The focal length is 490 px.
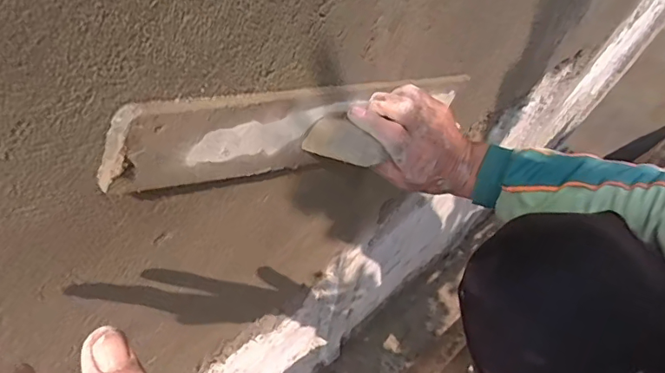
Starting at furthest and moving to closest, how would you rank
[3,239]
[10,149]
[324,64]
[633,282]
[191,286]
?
[191,286] → [324,64] → [633,282] → [3,239] → [10,149]

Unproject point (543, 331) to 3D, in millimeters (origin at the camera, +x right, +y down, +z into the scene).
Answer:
(141, 97, 331)

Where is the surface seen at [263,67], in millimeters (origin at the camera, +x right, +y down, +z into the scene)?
(-49, -85, 352)

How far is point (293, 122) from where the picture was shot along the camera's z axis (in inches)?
16.47

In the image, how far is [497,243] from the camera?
0.363m

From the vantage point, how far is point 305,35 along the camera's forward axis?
360mm

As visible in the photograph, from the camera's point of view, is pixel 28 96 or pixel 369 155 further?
pixel 369 155

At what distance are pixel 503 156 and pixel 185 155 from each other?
13.39 inches

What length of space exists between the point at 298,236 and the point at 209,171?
1.117 feet

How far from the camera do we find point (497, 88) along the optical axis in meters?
0.885

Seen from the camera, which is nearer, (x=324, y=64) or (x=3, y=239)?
(x=3, y=239)

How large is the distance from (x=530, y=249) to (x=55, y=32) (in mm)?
319

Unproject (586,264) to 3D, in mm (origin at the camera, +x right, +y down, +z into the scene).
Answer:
(175, 53, 340)

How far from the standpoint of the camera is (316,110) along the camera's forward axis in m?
0.437

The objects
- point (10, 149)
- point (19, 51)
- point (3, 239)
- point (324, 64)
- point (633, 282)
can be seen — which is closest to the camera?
point (19, 51)

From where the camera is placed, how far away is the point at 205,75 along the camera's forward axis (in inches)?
12.41

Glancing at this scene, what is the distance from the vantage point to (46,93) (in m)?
0.244

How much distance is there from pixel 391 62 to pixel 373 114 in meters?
0.058

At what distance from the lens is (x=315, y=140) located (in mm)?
460

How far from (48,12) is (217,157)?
17.2cm

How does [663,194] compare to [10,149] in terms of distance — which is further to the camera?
[663,194]

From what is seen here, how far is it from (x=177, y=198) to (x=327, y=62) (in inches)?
6.52

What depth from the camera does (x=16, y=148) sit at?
255 millimetres
